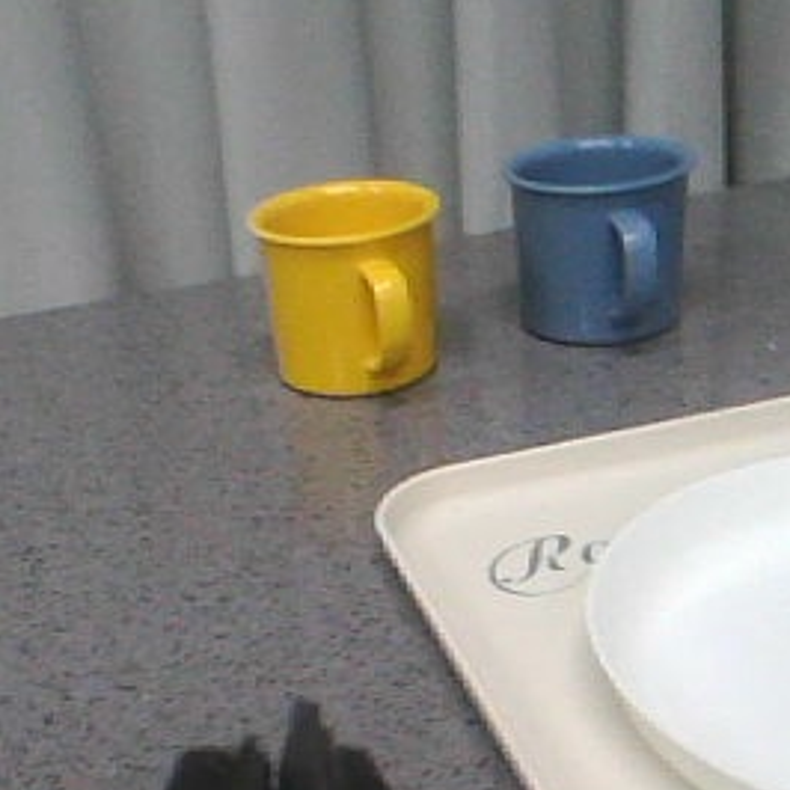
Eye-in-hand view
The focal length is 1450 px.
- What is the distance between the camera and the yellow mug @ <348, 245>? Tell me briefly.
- The distance between the lens and the yellow mug @ <348, 245> is 558 millimetres.
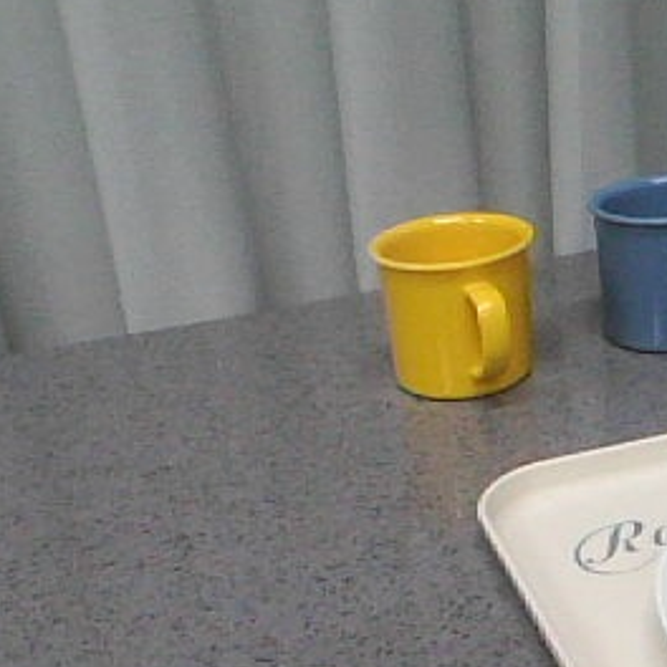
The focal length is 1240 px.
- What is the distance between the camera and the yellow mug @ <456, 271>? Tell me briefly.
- The distance between the lens and the yellow mug @ <456, 271> is 554 millimetres.
